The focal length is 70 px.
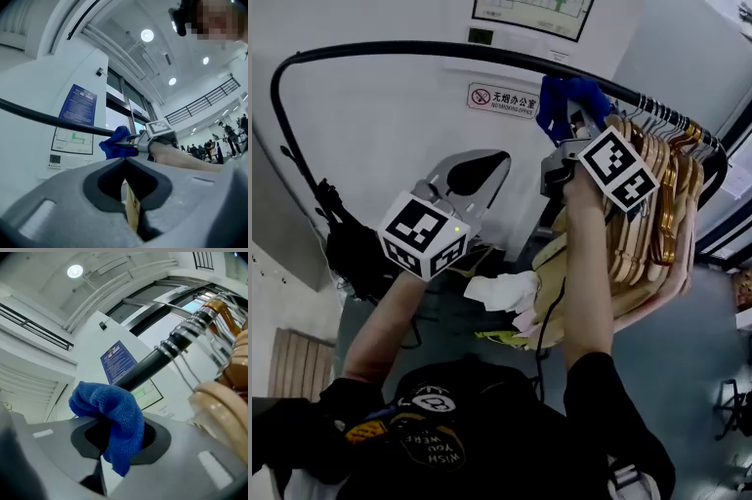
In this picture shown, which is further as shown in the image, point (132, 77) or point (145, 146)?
point (132, 77)

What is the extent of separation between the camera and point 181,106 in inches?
158.24

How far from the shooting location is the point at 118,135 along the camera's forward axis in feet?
0.786

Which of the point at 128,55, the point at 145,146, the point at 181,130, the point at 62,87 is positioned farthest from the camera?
the point at 181,130

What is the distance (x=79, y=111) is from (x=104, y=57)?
2.124m

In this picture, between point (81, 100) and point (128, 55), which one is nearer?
point (81, 100)

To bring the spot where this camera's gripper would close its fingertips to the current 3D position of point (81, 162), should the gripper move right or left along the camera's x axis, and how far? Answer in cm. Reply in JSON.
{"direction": "left", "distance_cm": 30.4}

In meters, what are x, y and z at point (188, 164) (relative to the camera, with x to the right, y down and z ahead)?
(0.150, 0.095, 0.122)

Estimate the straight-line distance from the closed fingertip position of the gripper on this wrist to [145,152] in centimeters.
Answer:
7.2

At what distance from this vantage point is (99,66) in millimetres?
1203

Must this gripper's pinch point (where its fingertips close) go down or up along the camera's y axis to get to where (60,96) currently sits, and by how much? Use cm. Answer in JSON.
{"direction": "up", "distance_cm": 28.1}

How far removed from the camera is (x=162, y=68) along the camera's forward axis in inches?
122.31

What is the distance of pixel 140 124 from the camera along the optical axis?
2.266 meters

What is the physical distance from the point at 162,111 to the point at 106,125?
16.477 ft

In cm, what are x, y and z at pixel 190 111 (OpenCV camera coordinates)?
(435.2, -79.1, 370.2)

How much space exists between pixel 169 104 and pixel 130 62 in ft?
12.621

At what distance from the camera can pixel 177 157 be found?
0.138m

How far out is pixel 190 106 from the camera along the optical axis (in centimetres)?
371.3

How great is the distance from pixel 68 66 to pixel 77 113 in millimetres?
748

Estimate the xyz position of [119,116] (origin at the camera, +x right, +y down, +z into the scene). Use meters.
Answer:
(-0.094, -0.171, 1.647)

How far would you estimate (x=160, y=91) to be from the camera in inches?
175.73

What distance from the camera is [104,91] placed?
3.265 feet

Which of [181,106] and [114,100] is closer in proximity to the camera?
[114,100]

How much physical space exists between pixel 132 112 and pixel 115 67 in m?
2.120

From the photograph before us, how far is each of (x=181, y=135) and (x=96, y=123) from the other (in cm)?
593.6

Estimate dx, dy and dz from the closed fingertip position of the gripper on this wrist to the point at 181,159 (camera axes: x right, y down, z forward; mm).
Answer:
(123, 32, 23)

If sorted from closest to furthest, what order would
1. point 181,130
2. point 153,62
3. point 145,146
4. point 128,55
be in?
point 145,146, point 128,55, point 153,62, point 181,130
